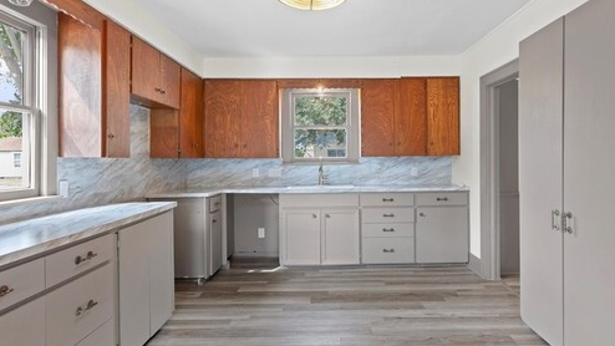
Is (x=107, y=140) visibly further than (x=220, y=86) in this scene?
No

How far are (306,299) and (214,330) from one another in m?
0.85

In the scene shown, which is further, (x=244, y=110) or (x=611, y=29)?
(x=244, y=110)

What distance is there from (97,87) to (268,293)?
7.37 feet

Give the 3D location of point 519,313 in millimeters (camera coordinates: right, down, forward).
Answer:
(1753, 1152, 2672)

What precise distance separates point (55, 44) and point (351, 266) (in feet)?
11.1

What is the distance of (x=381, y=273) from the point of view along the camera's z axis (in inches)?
148

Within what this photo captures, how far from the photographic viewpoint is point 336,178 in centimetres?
442

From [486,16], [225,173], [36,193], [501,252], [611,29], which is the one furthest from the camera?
[225,173]

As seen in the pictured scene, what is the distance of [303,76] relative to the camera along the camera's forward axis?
13.7 feet

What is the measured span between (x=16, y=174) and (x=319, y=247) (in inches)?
107

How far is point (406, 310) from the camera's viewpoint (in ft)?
9.24

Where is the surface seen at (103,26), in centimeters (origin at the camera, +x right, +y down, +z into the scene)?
(-144, -104, 245)

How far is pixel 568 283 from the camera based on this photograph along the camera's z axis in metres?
1.92

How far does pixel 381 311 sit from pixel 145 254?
6.16ft

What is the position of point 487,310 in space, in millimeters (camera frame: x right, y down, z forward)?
(1523, 1158, 2757)

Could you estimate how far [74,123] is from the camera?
2.45 metres

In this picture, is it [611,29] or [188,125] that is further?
[188,125]

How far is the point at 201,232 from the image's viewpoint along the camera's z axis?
3613mm

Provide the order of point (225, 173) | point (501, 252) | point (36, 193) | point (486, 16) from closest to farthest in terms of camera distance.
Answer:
point (36, 193) < point (486, 16) < point (501, 252) < point (225, 173)

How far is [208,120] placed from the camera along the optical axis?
426 cm

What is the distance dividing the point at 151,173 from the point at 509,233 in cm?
405

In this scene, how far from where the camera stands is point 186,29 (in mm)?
3308
